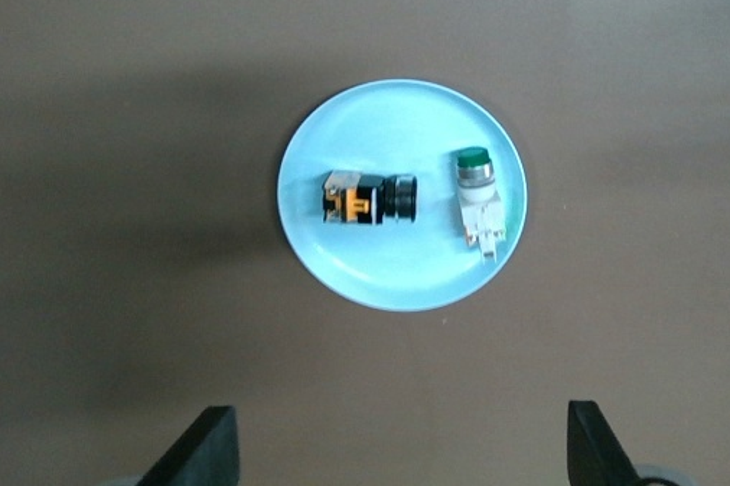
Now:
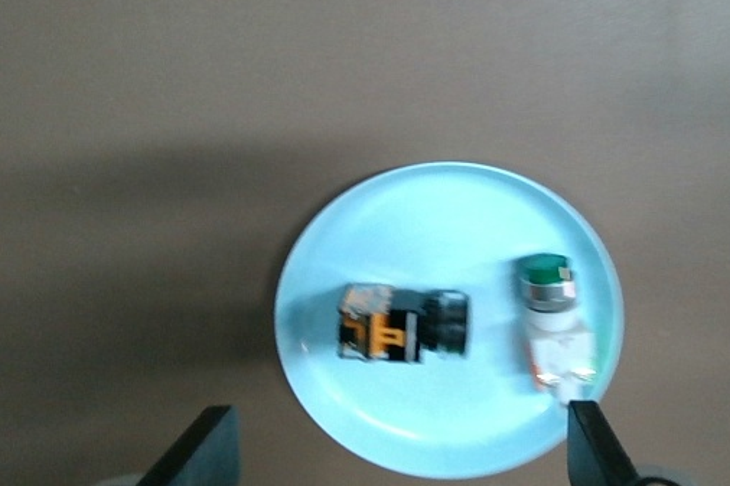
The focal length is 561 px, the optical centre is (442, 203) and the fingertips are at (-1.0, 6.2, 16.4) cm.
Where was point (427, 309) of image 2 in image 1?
[385, 186]
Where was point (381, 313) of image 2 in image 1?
[352, 189]
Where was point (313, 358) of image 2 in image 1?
[306, 223]
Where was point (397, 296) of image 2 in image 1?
[365, 178]
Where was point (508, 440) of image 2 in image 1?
[449, 285]
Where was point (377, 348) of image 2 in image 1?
[350, 214]
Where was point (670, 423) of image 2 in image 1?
[568, 272]
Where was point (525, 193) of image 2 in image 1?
[457, 103]
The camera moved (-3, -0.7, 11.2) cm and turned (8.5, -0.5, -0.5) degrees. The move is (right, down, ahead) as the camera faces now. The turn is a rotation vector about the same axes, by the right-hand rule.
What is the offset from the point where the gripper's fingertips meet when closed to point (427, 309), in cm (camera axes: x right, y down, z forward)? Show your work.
Match in image 1: (385, 186)
Lens distortion: small
Corrected for the turn = (385, 186) rotated by (-8.5, 0.5, 0.5) degrees = (389, 269)
Parallax in y = 269 - 309 = -40 px
Pixels from centre = 269 - 203 = 66 px
Depth = (focal length · move down - pixels from centre · move ahead) / parallax = (561 · (-0.7) - 66 · 11.2) / (-40) = (-392.7 - 739.2) / (-40) = -1131.9 / (-40) = 28.3 cm
Right of the camera = (x - centre x) · depth / focal length = (427 - 442) · 28.3 / 561 = -0.8 cm
Down from the camera = (y - centre y) · depth / focal length = (309 - 203) · 28.3 / 561 = 5.3 cm
Offset = (right, down, depth) - fingertips = (-0.8, 5.3, 28.3) - (-1.0, 6.2, 16.4) = (0.2, -0.9, 11.9) cm
If I closed now, would that point be between the fingertips? no
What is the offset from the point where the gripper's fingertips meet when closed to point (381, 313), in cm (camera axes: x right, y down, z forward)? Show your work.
Match in image 1: (352, 189)
Lens distortion: small
Corrected for the turn = (352, 189) rotated by (-8.5, 0.5, 0.5) degrees = (356, 272)
Parallax in y = 272 - 313 = -41 px
Pixels from centre = 272 - 203 = 69 px
Depth = (focal length · move down - pixels from centre · move ahead) / parallax = (561 · (-0.7) - 69 · 11.2) / (-41) = (-392.7 - 772.8) / (-41) = -1165.5 / (-41) = 28.4 cm
Right of the camera = (x - centre x) · depth / focal length = (381 - 442) · 28.4 / 561 = -3.1 cm
Down from the camera = (y - centre y) · depth / focal length = (313 - 203) · 28.4 / 561 = 5.6 cm
Offset = (right, down, depth) - fingertips = (-3.1, 5.6, 28.4) - (-1.0, 6.2, 16.4) = (-2.1, -0.6, 12.0) cm
If I closed now, would that point be between the fingertips? no
